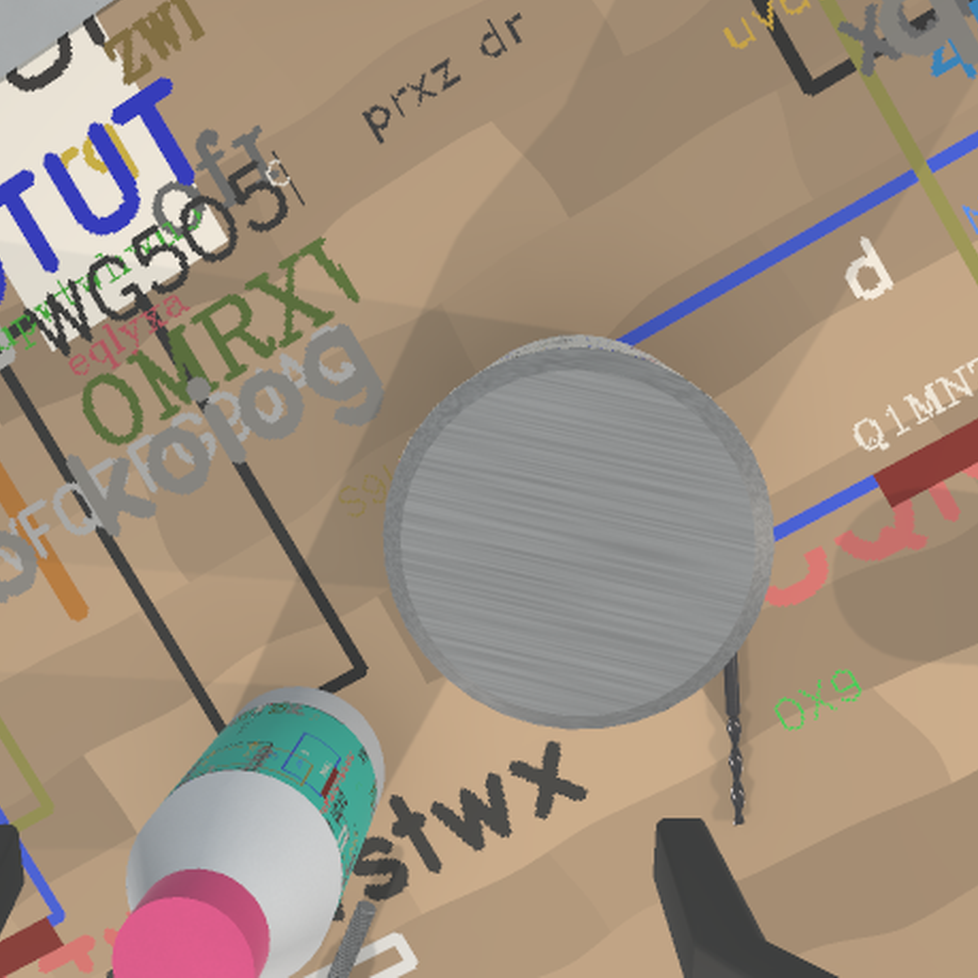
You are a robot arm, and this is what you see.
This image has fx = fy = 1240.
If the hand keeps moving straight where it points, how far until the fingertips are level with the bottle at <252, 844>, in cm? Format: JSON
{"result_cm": 9.2}

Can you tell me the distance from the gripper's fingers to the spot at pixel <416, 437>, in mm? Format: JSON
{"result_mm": 93}

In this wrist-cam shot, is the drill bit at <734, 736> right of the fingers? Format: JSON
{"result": true}

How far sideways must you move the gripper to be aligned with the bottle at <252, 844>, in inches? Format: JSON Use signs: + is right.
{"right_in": -1.0}

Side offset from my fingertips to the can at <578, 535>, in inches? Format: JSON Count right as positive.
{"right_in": 1.6}

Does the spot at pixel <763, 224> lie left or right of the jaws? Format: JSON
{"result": "right"}

